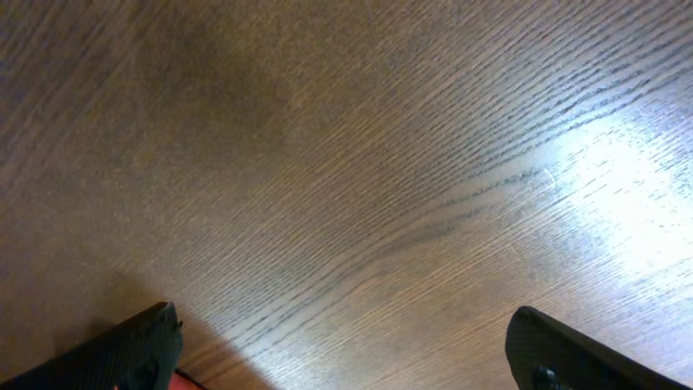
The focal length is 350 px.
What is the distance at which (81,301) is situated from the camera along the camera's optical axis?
0.224 meters

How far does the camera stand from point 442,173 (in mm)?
178

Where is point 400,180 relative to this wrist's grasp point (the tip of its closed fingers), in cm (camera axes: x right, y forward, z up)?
(2.9, 8.6, 4.2)

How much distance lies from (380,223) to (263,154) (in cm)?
7.2

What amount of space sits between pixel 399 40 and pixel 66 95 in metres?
0.160

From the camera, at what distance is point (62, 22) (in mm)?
154

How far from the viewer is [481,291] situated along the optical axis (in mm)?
209

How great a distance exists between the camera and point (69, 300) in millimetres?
224

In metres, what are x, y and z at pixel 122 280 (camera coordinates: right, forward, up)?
(-0.136, 0.215, -0.053)

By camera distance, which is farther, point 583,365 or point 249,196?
point 249,196

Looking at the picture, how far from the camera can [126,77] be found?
0.535 feet

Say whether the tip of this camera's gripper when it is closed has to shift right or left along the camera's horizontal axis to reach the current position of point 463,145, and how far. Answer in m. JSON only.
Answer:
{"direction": "right", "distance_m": 0.059}

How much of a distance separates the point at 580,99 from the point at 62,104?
9.72 inches

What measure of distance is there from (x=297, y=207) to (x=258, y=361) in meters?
0.125

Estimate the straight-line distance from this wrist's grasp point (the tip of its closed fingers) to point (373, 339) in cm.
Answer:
14.8

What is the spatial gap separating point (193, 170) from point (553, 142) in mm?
181

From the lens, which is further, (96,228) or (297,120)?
(96,228)

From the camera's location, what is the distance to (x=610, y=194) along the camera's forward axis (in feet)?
0.590

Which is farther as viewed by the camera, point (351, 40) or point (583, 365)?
point (351, 40)

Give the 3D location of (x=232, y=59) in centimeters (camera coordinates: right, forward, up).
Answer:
(-5.0, 15.8, 6.1)

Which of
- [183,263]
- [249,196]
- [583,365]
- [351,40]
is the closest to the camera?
[583,365]

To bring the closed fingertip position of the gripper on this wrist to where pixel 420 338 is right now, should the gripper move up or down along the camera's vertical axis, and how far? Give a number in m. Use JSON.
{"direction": "down", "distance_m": 0.059}

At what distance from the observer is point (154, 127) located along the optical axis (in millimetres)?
173

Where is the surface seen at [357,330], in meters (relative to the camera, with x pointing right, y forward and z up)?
(0.009, 0.226, -0.088)

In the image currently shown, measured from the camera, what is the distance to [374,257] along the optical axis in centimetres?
20.1

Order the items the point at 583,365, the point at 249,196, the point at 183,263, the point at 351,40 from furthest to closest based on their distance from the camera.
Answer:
the point at 183,263, the point at 249,196, the point at 351,40, the point at 583,365

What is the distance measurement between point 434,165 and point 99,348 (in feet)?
0.493
